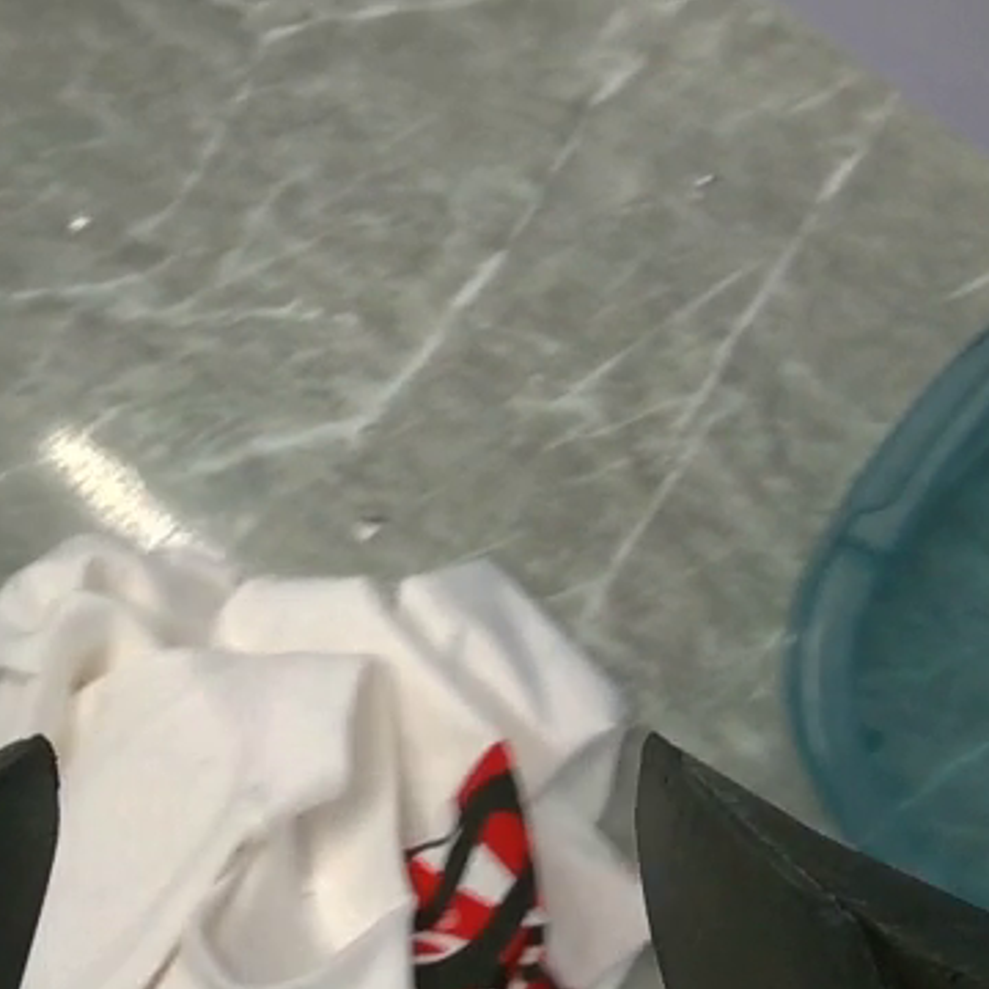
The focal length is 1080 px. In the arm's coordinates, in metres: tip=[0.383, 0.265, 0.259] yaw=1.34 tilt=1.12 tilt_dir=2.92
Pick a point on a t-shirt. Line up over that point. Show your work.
T-shirt: at (303, 891)
Where the gripper would land: (375, 838)
Gap right in the image ≈ -0.019 m
Gap up in the image ≈ -0.015 m
Image right, in the arm's axes = (cos(yaw), sin(yaw)) = (cos(1.34), sin(1.34)) = (0.229, 0.973)
Image up, in the arm's axes = (-sin(yaw), cos(yaw)) = (-0.973, 0.229)
Move = gap right · image right + gap up · image up = -0.019 · (0.229, 0.973) + (-0.015) · (-0.973, 0.229) = (0.010, -0.022) m
Target = tip + move = (0.383, 0.265) + (0.010, -0.022) = (0.393, 0.243) m
Distance to move = √(0.010² + (-0.022)²) = 0.024 m
Lined up before the move (within 0.02 m)? 0.024 ≥ 0.02, so no
